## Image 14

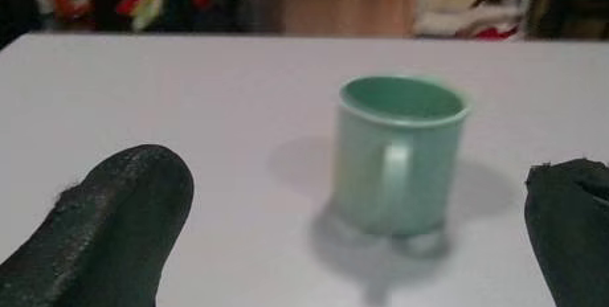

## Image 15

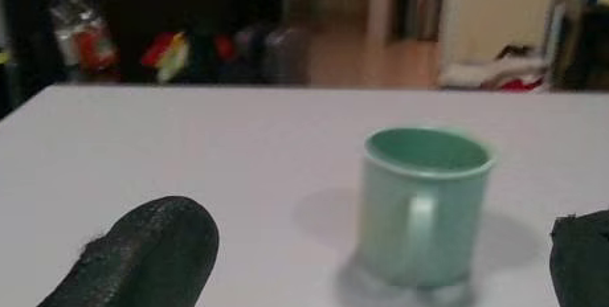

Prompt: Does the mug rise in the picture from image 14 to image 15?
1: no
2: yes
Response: 1

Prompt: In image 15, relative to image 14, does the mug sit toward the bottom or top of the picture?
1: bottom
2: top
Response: 1

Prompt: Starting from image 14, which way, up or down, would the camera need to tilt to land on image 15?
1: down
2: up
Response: 2

